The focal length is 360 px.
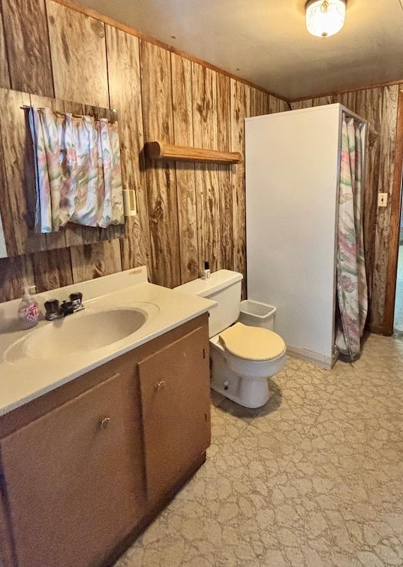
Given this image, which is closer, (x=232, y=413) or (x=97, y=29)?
(x=97, y=29)

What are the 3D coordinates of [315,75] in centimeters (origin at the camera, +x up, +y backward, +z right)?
(151, -262, 83)

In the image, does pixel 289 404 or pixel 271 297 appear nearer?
pixel 289 404

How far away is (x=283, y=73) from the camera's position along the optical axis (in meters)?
2.54

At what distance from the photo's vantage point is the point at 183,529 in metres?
1.51

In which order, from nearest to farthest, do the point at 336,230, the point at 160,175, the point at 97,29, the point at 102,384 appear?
1. the point at 102,384
2. the point at 97,29
3. the point at 160,175
4. the point at 336,230

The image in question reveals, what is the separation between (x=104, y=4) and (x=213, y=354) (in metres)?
1.96

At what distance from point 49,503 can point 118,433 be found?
293 millimetres

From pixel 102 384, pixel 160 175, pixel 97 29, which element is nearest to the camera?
pixel 102 384

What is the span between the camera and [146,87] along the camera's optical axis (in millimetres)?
1931

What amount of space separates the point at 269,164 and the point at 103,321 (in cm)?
182

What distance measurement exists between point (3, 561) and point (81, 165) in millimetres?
1377

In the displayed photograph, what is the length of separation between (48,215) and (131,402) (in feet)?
2.68

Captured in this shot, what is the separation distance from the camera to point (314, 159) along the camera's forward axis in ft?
8.19

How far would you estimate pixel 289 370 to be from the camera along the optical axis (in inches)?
107

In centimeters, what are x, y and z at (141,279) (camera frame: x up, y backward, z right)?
(2, -203, -35)

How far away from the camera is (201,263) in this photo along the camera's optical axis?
8.22 ft

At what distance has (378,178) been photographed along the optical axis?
3052 mm

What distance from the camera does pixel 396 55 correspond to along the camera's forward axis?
2.28 meters

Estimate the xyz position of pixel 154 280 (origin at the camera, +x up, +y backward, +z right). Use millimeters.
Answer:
(17, -2160, -286)

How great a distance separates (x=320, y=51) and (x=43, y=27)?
1565 millimetres

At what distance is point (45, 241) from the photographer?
4.94ft
